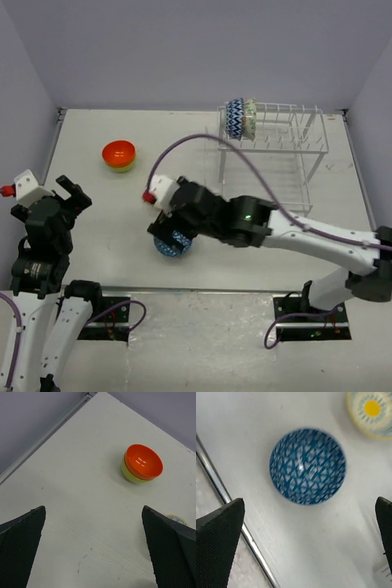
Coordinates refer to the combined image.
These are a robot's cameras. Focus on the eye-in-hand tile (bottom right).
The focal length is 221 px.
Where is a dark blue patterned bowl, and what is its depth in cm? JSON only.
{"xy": [307, 473], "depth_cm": 36.9}
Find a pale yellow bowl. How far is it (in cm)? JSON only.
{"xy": [383, 401], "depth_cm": 40.0}
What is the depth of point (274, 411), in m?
0.382
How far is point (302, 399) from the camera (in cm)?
39.0
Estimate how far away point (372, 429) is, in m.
0.395
